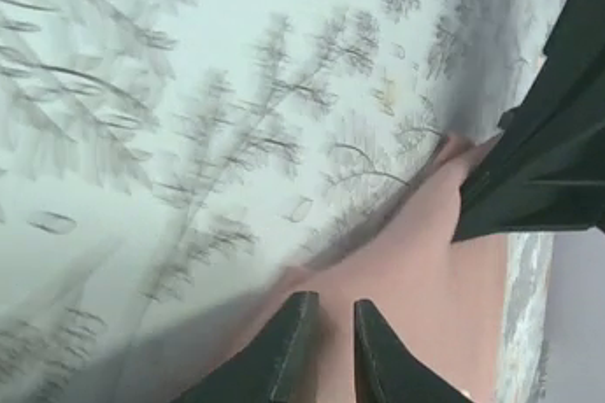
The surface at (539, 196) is 39 millimetres above the table.
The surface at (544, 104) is 37 millimetres above the table.
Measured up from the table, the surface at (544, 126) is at 38 millimetres.
